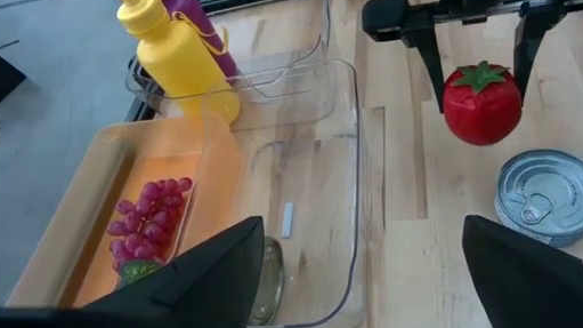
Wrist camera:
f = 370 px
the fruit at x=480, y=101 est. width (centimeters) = 6
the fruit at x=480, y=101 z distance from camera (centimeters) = 29
